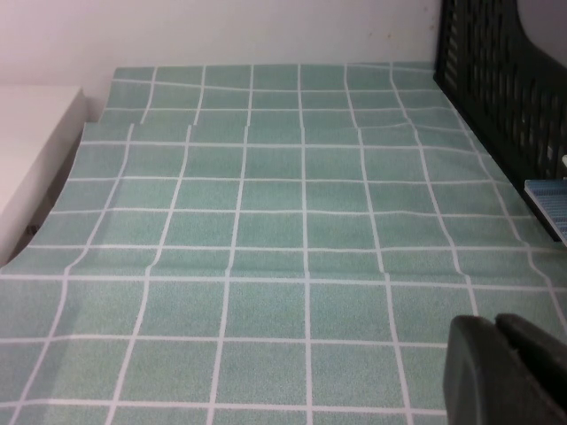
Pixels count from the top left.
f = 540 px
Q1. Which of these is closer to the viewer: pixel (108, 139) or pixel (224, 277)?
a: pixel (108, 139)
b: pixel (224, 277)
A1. b

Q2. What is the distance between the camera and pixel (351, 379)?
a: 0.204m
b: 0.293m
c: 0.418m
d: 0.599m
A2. b

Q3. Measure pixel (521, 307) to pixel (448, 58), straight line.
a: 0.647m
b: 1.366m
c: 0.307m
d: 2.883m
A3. c

